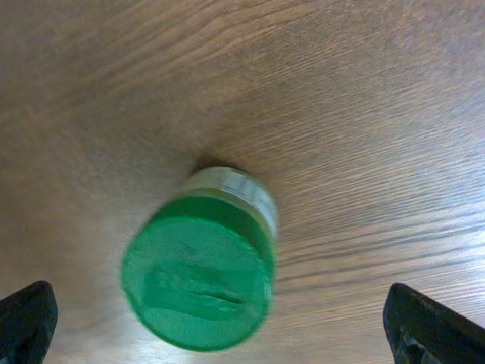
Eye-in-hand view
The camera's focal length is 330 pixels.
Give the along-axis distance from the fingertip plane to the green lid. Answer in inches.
1.3 in

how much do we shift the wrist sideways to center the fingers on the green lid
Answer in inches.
left: 0.3 in

